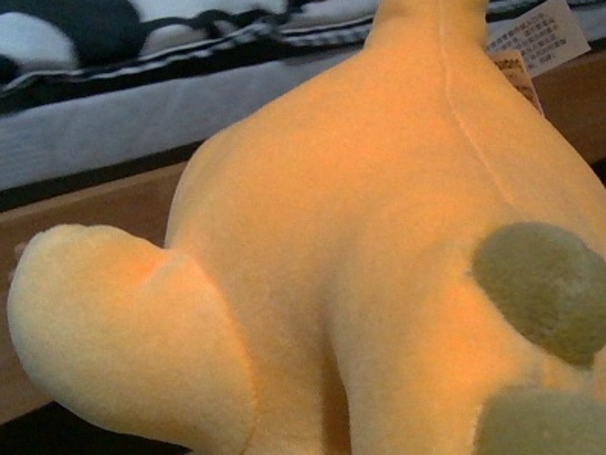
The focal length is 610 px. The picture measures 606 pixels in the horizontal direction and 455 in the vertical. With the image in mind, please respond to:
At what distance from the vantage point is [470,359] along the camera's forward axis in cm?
6.0

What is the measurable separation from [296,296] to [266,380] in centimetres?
1.8

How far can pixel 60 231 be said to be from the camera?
0.423 feet

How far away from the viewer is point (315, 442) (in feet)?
0.35

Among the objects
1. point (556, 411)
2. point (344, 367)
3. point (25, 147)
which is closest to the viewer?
point (556, 411)

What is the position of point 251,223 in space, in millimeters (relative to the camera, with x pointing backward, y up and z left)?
(-118, 1, 10)

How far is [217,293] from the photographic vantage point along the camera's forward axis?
119 millimetres

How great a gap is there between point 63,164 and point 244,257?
1.375ft

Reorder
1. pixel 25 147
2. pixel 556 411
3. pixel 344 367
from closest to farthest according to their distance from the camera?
pixel 556 411
pixel 344 367
pixel 25 147

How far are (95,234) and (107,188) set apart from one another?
39.4cm

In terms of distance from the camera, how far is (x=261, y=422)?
11.4 centimetres

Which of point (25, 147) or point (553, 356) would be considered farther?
point (25, 147)

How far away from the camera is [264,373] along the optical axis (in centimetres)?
11.3

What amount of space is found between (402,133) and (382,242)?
0.03 m

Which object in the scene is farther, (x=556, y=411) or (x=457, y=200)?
(x=457, y=200)

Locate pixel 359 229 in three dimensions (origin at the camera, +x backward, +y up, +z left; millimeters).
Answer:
(-97, 0, -9)

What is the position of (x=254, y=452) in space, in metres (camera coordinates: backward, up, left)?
(-0.115, -0.043, 0.009)

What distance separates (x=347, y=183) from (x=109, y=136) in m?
0.43

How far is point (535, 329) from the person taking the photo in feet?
0.20

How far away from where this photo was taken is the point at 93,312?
11.8cm

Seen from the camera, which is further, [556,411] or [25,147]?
[25,147]

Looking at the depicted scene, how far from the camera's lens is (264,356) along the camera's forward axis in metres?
0.11

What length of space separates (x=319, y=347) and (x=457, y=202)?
0.117ft
